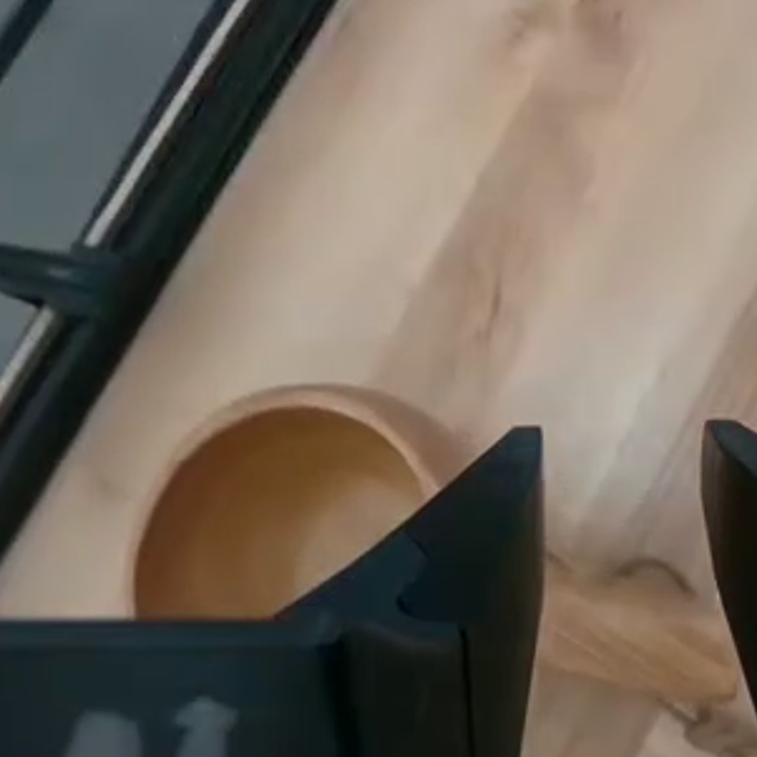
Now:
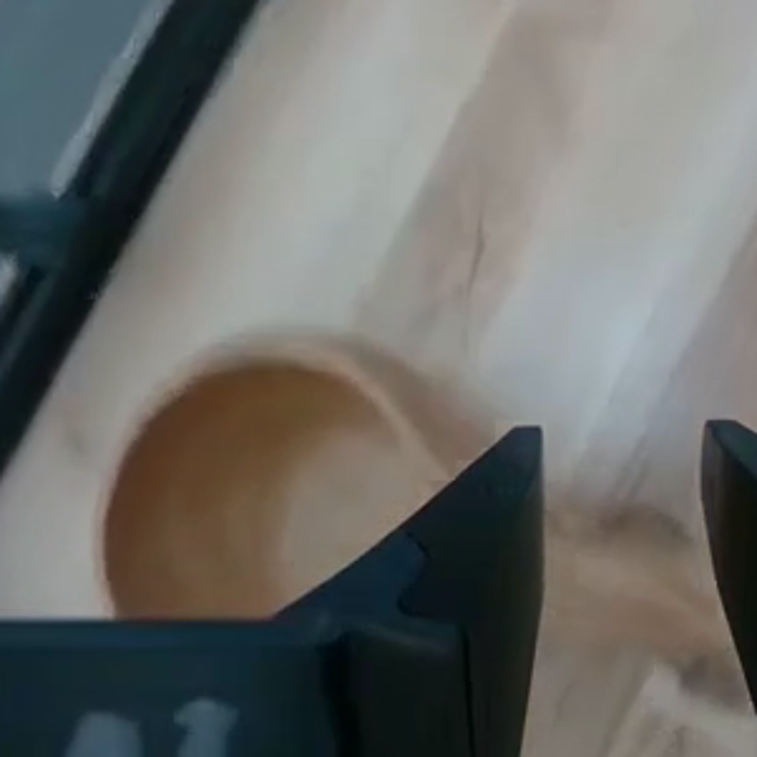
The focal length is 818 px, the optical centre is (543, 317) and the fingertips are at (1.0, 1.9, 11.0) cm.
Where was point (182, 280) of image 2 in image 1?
[210, 330]
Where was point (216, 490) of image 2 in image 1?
[243, 529]
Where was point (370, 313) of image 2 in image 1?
[391, 367]
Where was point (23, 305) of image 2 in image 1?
[61, 350]
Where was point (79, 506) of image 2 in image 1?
[109, 543]
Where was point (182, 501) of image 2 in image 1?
[209, 540]
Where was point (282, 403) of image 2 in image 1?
[309, 445]
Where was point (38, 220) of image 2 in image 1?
[75, 271]
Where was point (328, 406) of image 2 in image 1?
[351, 450]
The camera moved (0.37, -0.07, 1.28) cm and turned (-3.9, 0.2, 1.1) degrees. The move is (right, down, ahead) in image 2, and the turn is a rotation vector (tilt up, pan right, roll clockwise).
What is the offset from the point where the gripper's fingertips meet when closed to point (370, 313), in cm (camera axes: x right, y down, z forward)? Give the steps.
Match in image 1: (391, 367)
Lens distortion: small
Corrected for the turn = (391, 367) rotated by (3.9, -0.2, -1.1) degrees = (389, 314)
Shift in x = 389 - 370 = 19 px
Pixels from centre = 389 - 543 = -154 px
Depth = (focal length * move right - pixels from centre * move ahead) / shift = (818 * 0.37 - (-154) * 1.28) / 19 = (302.66 - (-197.12)) / 19 = 499.78 / 19 = 26.3 cm
Right of the camera = (x - centre x) * depth / focal length = (370 - 543) * 26.3 / 818 = -5.6 cm
Down from the camera = (y - centre y) * depth / focal length = (313 - 317) * 26.3 / 818 = -0.1 cm
From the fingertips = (right, down, depth) - fingertips = (-5.6, -0.1, 26.3) - (1.0, 1.9, 11.0) = (-6.6, -2.0, 15.3) cm
Between the fingers? no
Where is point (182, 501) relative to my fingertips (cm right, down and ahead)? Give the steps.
Match in image 1: (209, 540)
Lens distortion: small
Corrected for the turn = (209, 540) rotated by (3.9, -0.2, -1.1) degrees = (215, 488)
Shift in x = 215 - 182 = 33 px
Pixels from centre = 215 - 543 = -328 px
Depth = (focal length * move right - pixels from centre * move ahead) / shift = (818 * 0.37 - (-328) * 1.28) / 33 = (302.66 - (-419.84)) / 33 = 722.5 / 33 = 21.9 cm
Right of the camera ≈ -9.8 cm
Down from the camera ≈ 5.0 cm
From the fingertips = (right, down, depth) - fingertips = (-9.8, 5.0, 21.9) - (1.0, 1.9, 11.0) = (-10.8, 3.1, 10.9) cm
Between the fingers? no
